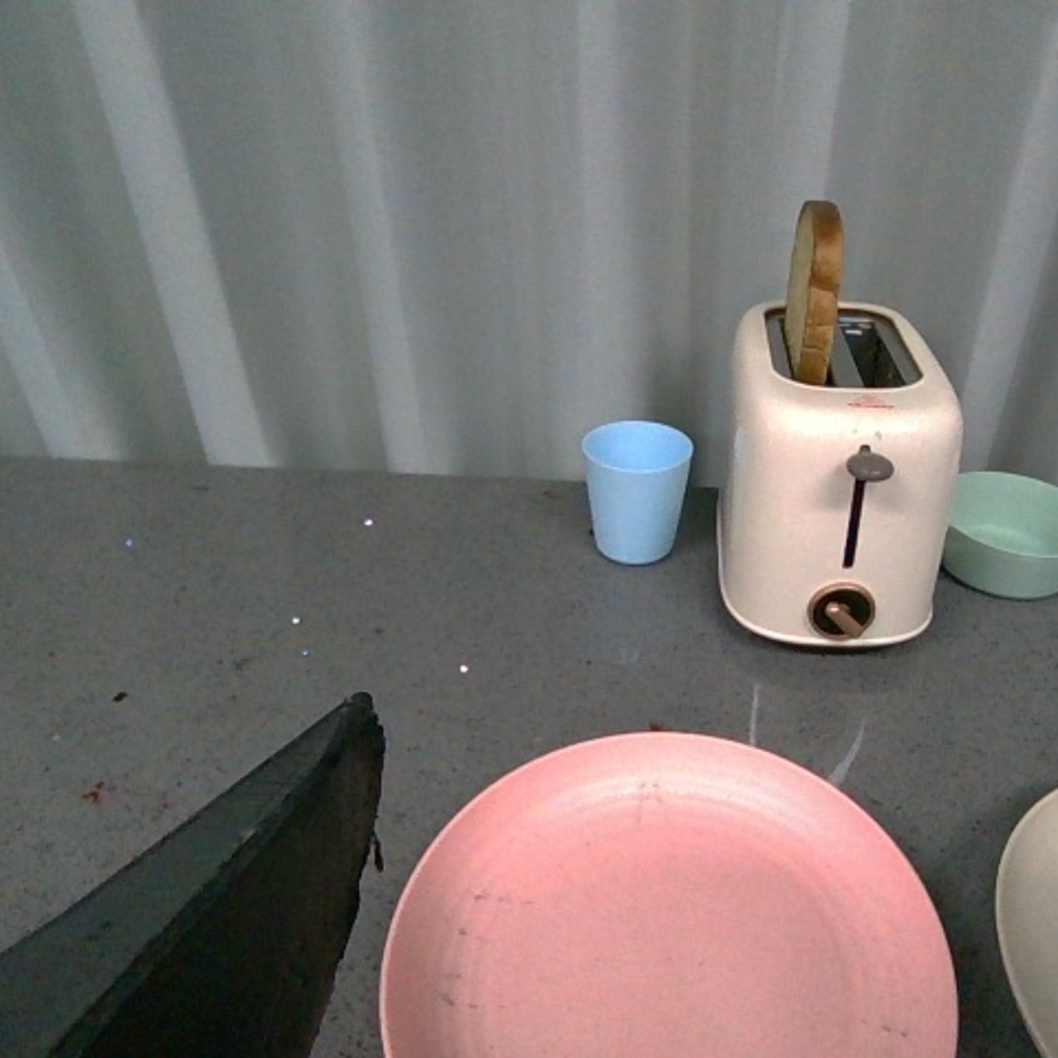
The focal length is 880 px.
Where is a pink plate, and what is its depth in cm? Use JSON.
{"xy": [660, 893], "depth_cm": 41.1}
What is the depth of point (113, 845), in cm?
41.7
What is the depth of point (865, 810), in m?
0.460
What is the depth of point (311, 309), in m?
0.697
